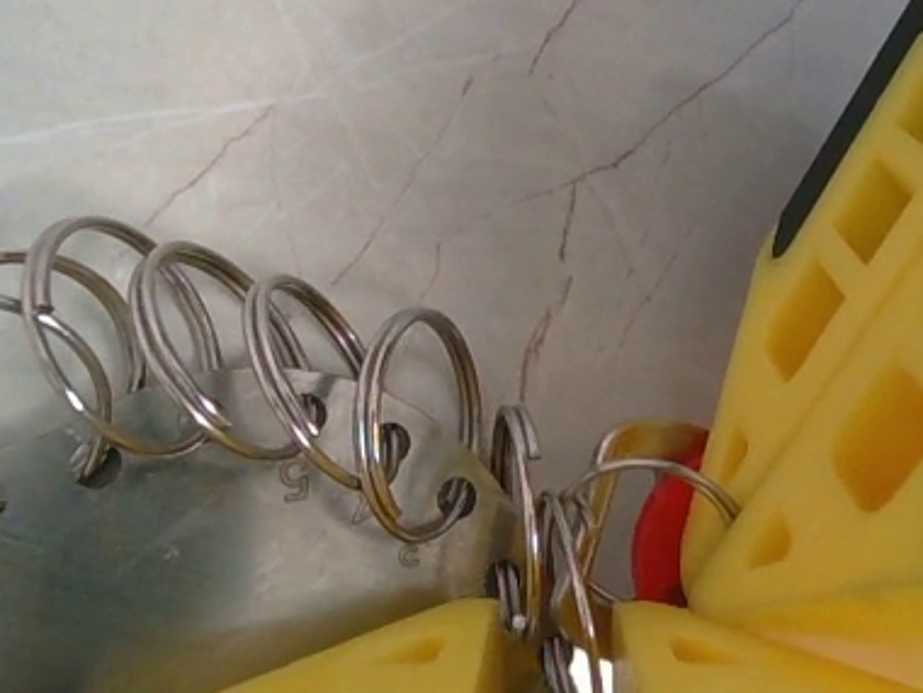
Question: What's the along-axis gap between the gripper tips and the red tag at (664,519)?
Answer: Around 0.7 centimeters forward.

